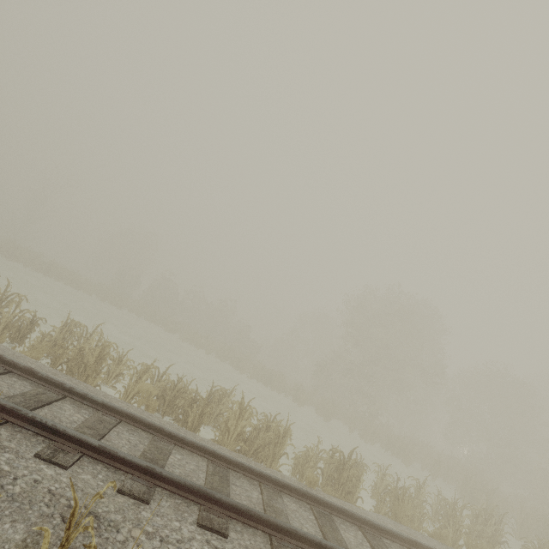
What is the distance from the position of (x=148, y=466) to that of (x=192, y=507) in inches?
36.3

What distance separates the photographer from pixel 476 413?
29.8 meters

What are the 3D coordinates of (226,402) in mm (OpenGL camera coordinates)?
(-1855, -4909, -10508)

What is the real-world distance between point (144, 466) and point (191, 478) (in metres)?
1.09

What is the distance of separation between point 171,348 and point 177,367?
6838mm

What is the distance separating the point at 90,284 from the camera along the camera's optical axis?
31.7 meters

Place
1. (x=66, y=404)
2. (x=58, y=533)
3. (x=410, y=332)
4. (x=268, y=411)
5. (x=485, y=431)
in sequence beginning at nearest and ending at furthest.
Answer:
(x=58, y=533) → (x=66, y=404) → (x=268, y=411) → (x=410, y=332) → (x=485, y=431)

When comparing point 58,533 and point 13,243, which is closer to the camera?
point 58,533

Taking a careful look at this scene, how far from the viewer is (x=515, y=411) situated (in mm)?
28234

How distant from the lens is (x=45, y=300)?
2030 centimetres

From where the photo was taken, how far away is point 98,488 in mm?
3744

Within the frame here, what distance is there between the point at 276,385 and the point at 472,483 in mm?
14666

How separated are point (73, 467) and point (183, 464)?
1.97m

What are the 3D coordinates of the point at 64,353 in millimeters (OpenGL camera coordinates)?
(-6477, -2450, -8477)

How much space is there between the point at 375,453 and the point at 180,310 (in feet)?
101

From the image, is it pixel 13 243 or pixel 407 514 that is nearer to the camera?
pixel 407 514

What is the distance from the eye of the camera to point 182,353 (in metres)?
25.5

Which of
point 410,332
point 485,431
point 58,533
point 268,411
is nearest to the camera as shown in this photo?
point 58,533

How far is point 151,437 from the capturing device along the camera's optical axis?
5676 mm

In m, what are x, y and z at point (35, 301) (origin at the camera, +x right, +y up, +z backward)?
(-16.22, -1.83, -18.64)

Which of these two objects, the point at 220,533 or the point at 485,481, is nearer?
the point at 220,533
